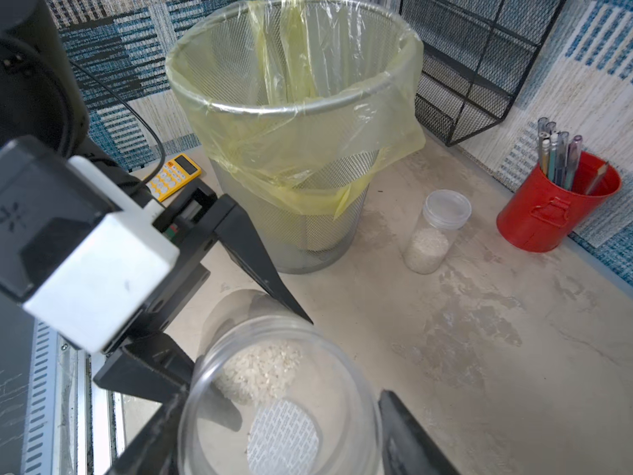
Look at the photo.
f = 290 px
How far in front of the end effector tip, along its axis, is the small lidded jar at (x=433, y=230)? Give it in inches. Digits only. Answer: 11.6
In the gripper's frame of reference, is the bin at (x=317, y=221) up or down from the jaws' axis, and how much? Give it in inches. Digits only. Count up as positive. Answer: -1.7
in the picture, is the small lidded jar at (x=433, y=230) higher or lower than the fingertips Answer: higher
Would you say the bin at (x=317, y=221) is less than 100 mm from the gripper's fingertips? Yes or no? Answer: no
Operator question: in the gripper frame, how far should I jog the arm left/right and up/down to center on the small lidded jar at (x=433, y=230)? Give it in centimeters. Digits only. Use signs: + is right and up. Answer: [20.4, -5.9]
